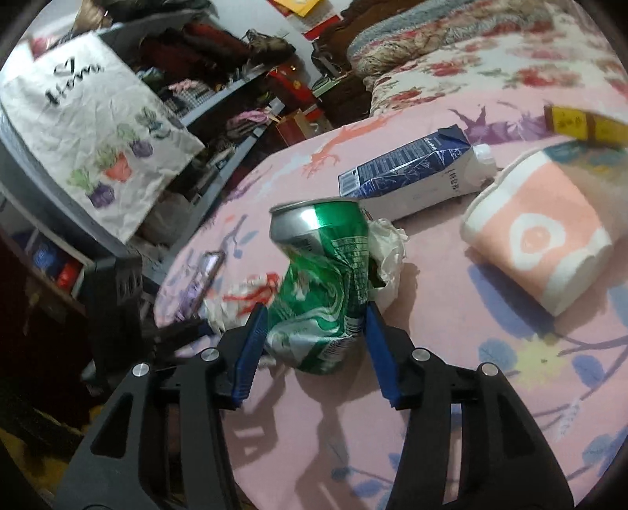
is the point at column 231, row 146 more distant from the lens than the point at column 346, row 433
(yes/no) yes
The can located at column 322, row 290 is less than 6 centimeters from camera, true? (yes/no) no
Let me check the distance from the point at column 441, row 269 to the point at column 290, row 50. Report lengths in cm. 227.9 centimeters
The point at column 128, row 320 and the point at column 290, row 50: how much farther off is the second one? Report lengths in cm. 141.6 centimeters
